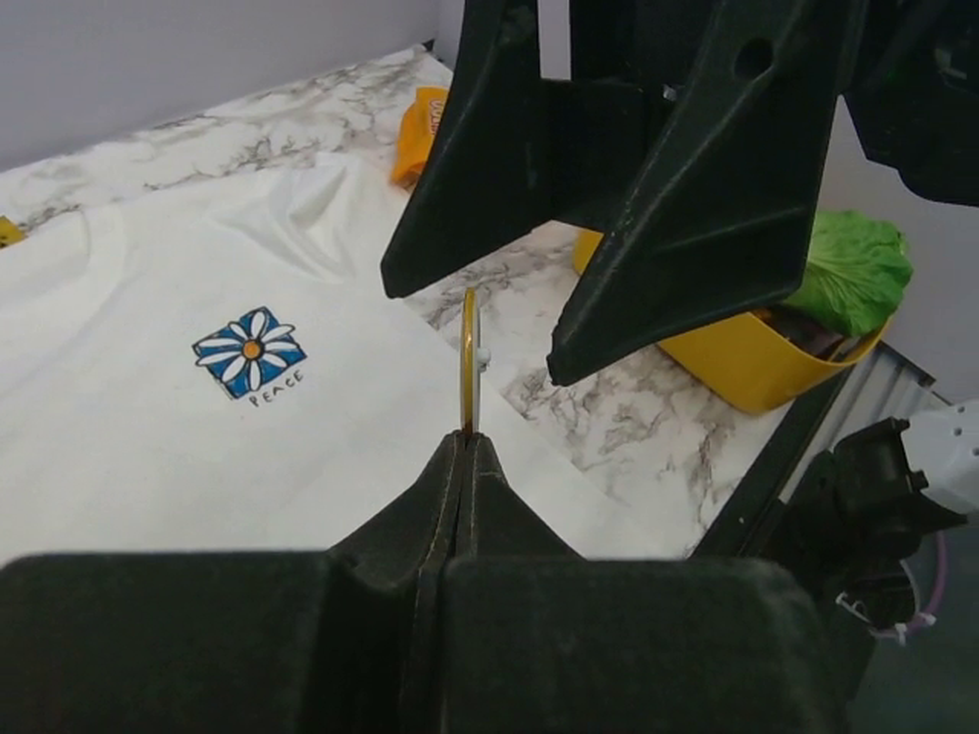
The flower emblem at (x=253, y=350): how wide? The physical width of the flower emblem at (x=253, y=350) comes out to 8.1 cm.
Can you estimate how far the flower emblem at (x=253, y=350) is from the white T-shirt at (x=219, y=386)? The straight-line distance between the white T-shirt at (x=219, y=386) and the flower emblem at (x=253, y=350) is 4.4 cm.
